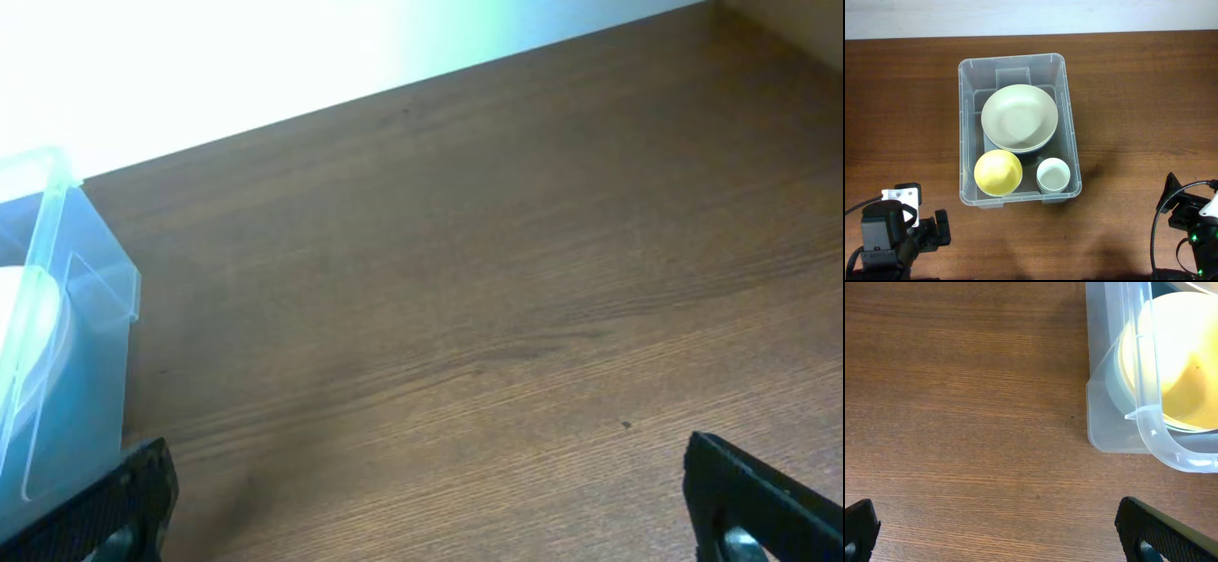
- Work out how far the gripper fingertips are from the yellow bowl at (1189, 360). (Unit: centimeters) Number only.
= 26.1
